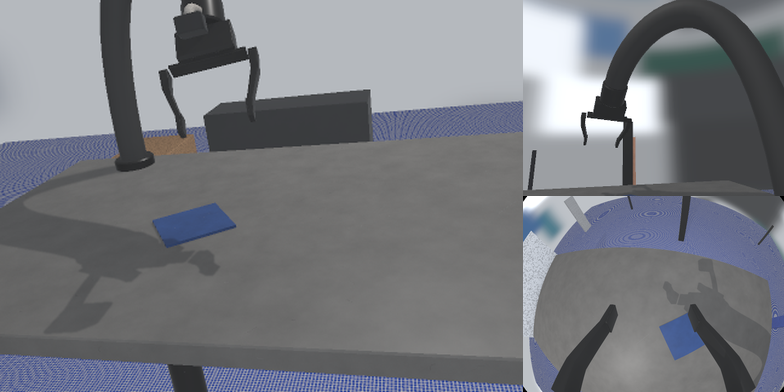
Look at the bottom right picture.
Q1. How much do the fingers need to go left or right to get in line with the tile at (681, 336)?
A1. 7.7 cm to the right

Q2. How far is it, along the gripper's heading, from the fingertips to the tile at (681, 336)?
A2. ~6.1 cm

